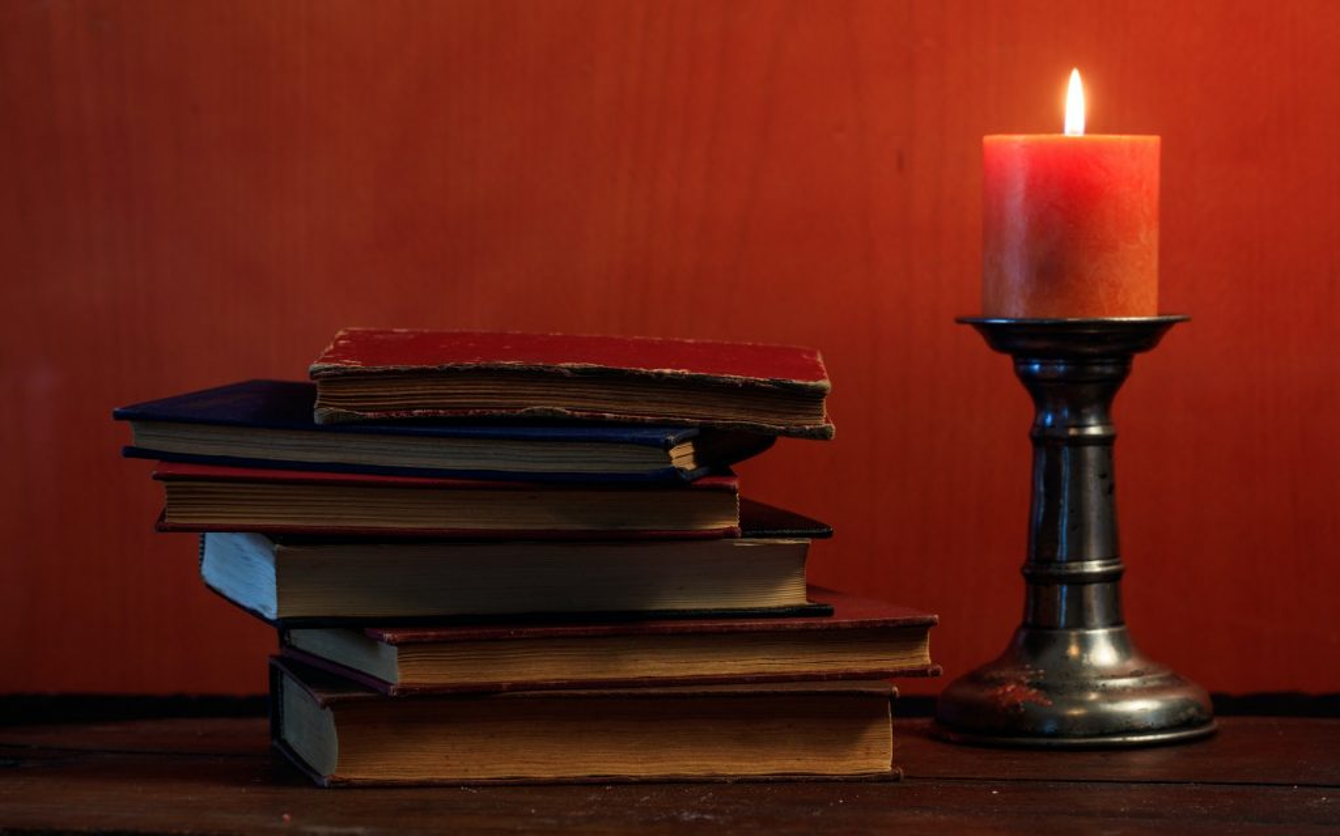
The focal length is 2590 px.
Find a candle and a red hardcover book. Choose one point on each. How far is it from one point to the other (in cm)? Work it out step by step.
Candle: pixel (1068, 223), depth ≈ 90.9 cm
Red hardcover book: pixel (628, 653), depth ≈ 85.9 cm
Gap across the image ≈ 21.2 cm
Depth gap = 90.9 - 85.9 = 5.0 cm
Straight-line distance = √(gap across the image² + depth gap²) = √(21.2² + 5.0²) = 21.8 cm
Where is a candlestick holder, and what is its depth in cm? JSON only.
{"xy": [1072, 561], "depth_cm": 94.0}
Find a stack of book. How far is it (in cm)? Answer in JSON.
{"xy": [529, 564], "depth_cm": 86.2}
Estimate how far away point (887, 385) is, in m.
1.050
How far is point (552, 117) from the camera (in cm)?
104.2
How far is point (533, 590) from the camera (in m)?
0.863
